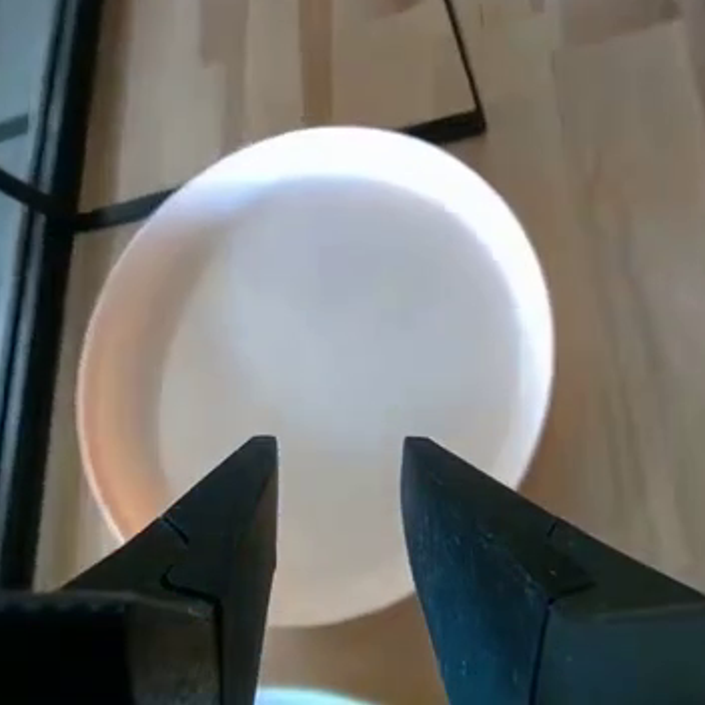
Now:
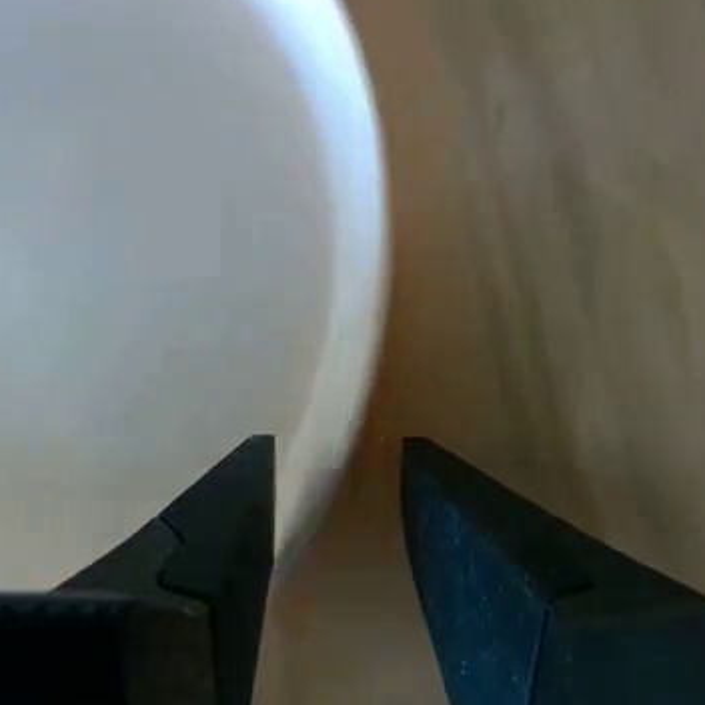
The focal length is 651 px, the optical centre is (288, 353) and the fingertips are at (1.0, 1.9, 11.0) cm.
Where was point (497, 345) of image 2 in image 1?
[613, 460]
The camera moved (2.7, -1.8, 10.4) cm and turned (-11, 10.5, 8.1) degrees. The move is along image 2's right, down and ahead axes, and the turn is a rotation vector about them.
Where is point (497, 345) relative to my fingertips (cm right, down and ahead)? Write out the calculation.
Same point in image 1: (613, 460)
Lens distortion: small
Without the rotation = (613, 460) rotated by (11, -10.5, -8.1) degrees = (476, 296)
Parallax in y = 296 − 345 = -49 px
Pixels from centre = 296 − 353 = -57 px
Depth = (focal length × move down − pixels from centre × move ahead) / parallax = (651 × (-1.8) − (-57) × 10.4) / (-49) = (-1171.8 − (-592.8)) / (-49) = -579 / (-49) = 11.8 cm
Right of the camera = (x − centre x) × depth / focal length = (497 − 288) × 11.8 / 651 = 3.8 cm
Down from the camera = (y − centre y) × depth / focal length = (345 − 353) × 11.8 / 651 = -0.1 cm
From the fingertips = (right, down, depth) − fingertips = (3.8, -0.1, 11.8) − (1.0, 1.9, 11.0) = (2.8, -2.0, 0.8) cm
Would the fingertips close on that exact spot? no
